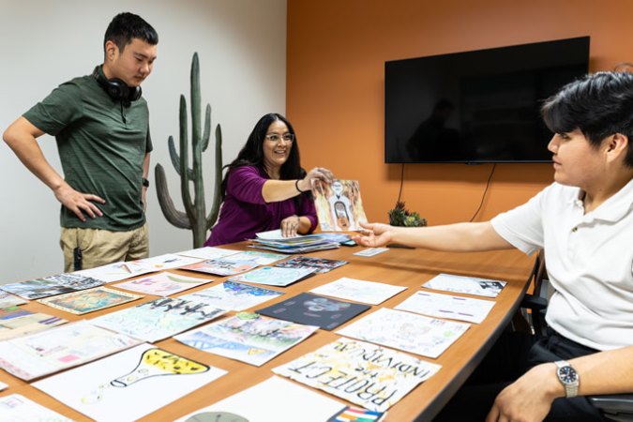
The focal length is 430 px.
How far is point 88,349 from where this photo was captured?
79 centimetres

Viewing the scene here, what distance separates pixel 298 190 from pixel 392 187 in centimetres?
204

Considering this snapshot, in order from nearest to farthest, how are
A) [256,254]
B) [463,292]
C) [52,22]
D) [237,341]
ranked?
[237,341] < [463,292] < [256,254] < [52,22]

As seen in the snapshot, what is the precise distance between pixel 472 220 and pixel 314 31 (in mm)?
2278

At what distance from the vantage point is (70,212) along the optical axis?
1.84m

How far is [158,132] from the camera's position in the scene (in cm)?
304

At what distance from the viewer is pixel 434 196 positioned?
3547mm

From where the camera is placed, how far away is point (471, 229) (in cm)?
147

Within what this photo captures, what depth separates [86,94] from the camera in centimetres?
184

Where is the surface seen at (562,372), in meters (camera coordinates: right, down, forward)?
(0.49, 0.32, 0.86)

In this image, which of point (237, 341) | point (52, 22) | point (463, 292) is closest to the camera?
point (237, 341)

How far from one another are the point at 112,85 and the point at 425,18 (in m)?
2.60

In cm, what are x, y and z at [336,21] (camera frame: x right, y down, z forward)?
(18, -174, 395)

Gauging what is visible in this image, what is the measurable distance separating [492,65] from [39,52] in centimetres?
294

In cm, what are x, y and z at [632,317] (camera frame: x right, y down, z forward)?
(69, 23, 95)

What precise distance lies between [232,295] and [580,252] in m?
0.88

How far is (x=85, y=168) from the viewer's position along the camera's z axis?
1872 millimetres

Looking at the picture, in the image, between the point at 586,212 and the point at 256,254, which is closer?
the point at 586,212

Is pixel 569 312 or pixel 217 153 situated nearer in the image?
pixel 569 312

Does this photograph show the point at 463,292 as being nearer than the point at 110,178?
Yes

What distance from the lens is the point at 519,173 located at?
321 centimetres

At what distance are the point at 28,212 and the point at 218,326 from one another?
2.05m

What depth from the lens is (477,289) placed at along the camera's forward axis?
1.24 meters
